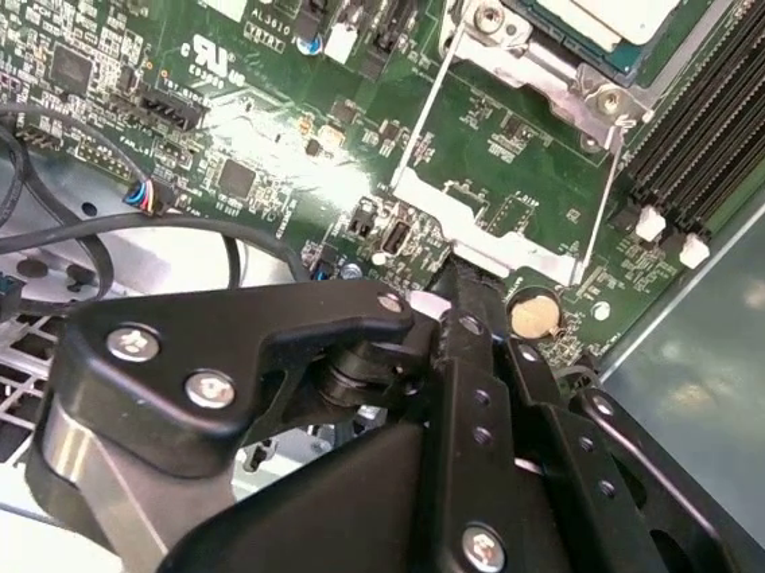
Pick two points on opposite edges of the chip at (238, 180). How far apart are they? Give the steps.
True span ~ 1.1 cm
Opposite edges: (221, 173), (251, 186)
Apparent span = sqrt((251 - 221)**2 + (186 - 173)**2) = 33 px
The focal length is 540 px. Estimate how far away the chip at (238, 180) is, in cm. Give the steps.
Distance from the camera = focal length * true span / apparent span = 540 * 1.1 / 33 = 18.0 cm
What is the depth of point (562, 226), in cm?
19.7
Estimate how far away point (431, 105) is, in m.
0.175
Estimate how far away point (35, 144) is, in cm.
19.0
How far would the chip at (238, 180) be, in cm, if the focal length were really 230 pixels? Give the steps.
Distance from the camera = focal length * true span / apparent span = 230 * 1.1 / 33 = 7.7 cm
